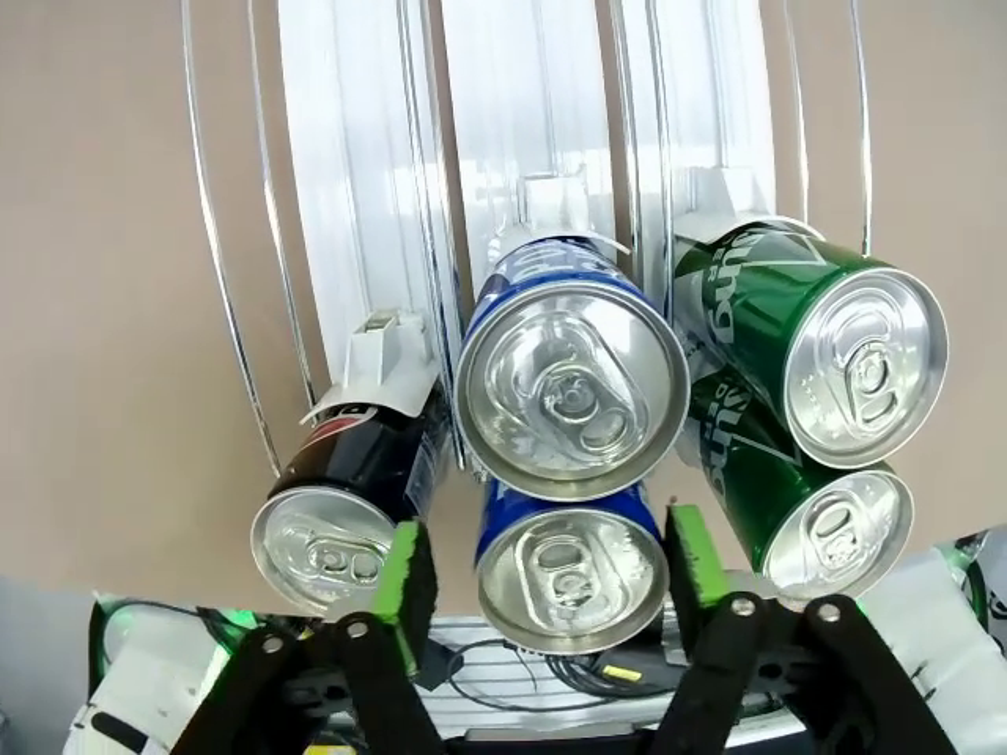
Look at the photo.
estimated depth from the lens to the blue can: 14.4cm
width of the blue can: 5.0cm
